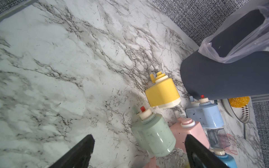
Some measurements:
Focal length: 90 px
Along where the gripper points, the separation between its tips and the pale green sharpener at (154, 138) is 4.3 centimeters.
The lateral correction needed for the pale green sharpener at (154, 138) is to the right.
